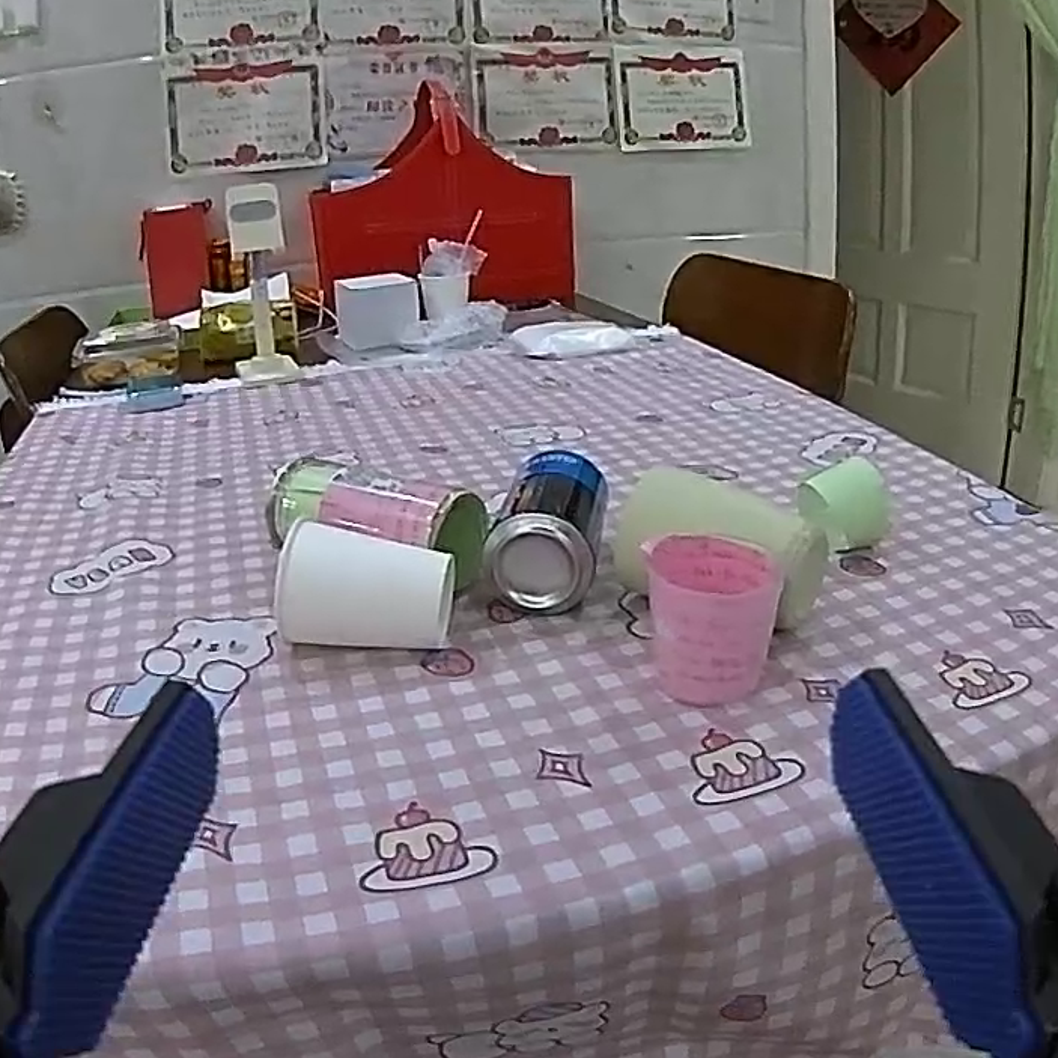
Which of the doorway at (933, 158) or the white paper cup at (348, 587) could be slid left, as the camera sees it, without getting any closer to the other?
the white paper cup
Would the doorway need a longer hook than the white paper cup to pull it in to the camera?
yes
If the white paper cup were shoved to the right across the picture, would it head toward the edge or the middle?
the middle
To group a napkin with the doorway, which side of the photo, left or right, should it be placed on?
right
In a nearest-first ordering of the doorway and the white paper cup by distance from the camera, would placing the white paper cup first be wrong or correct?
correct
